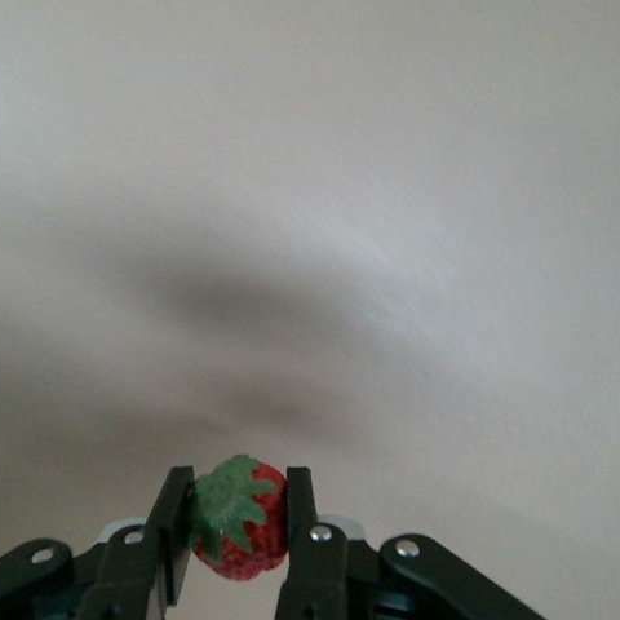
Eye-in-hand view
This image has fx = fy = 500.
how wide would u say the strawberry is
=> Approximately 2.7 centimetres.
please estimate depth for the strawberry
=> 13.5 centimetres.
